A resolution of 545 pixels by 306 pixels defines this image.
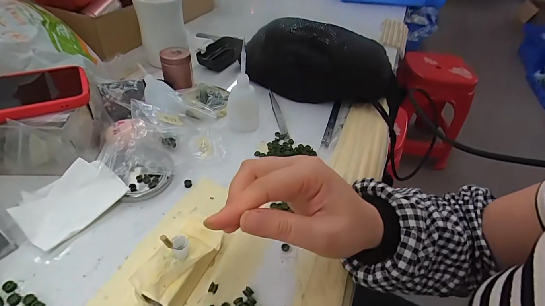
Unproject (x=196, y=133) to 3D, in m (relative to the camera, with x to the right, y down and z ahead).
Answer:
(-0.105, -0.027, 0.408)

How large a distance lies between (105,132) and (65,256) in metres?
0.163

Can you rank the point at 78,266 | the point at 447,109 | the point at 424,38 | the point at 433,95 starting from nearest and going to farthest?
the point at 78,266 → the point at 433,95 → the point at 447,109 → the point at 424,38

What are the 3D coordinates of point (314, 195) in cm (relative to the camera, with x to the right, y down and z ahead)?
(3.0, 3.0, 20.5)

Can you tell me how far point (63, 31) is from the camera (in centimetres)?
40.8

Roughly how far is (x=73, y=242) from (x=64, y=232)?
0.015 m

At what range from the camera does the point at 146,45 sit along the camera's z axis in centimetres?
52.7

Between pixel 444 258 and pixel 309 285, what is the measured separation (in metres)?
0.138

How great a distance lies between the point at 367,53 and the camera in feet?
1.422

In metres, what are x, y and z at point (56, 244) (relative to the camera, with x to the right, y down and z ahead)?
(-0.201, 0.086, 0.273)

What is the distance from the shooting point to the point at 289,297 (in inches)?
10.10

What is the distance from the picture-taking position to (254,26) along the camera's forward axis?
879 millimetres

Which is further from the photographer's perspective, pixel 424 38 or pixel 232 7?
pixel 424 38

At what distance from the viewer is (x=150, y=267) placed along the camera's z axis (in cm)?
23.1

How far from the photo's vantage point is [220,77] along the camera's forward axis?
1.848 feet

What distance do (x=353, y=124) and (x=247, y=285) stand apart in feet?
0.926

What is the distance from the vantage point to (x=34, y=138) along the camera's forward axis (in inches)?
11.78

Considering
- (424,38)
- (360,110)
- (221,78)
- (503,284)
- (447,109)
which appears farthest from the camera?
(424,38)

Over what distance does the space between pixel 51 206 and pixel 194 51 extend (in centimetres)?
40.7

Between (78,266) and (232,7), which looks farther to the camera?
(232,7)

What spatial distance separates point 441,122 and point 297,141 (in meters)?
1.677

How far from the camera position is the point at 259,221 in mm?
188

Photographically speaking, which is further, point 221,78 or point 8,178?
point 221,78
